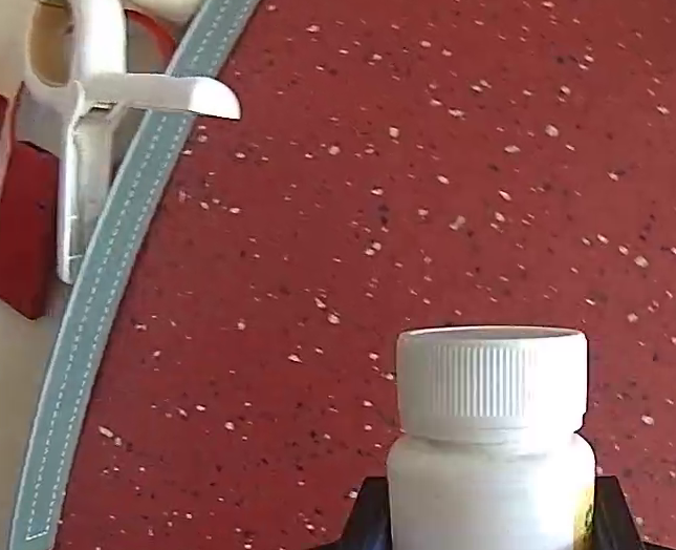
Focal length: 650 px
(1) What's the distance from my viewpoint to pixel 346,45? Give it in millimetres.
Solution: Pixel 346,45 sits about 270 mm away.
(2) Of pixel 182,495 and pixel 536,519, which sits deeper in the scene?
Solution: Farther: pixel 182,495
(3) Does pixel 564,14 fall at a range of less than 200 mm from the camera?
Solution: no
(4) What depth does the camera see pixel 445,261 at? Give it in millimetres.
Solution: 247 mm or so.
